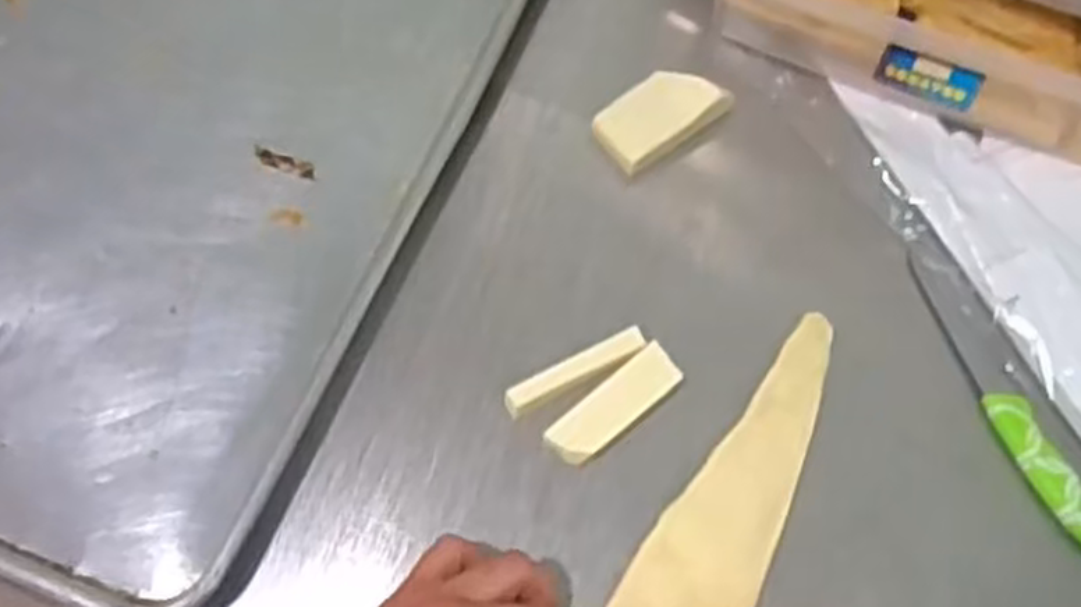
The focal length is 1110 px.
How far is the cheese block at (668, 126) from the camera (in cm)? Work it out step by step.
Endpoints: (605, 152), (709, 80)
True size ≈ 7.2 cm
Size in the image = √((709 - 605)² + (152 - 80)²) = 126 px
Distance = focal length × true size / size in the image = 1110 × 7.2 / 126 = 63.4 cm
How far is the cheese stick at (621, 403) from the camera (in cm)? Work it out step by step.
Endpoints: (558, 453), (670, 358)
True size ≈ 7.5 cm
Size in the image = √((670 - 558)² + (453 - 358)²) = 147 px
Distance = focal length × true size / size in the image = 1110 × 7.5 / 147 = 56.6 cm
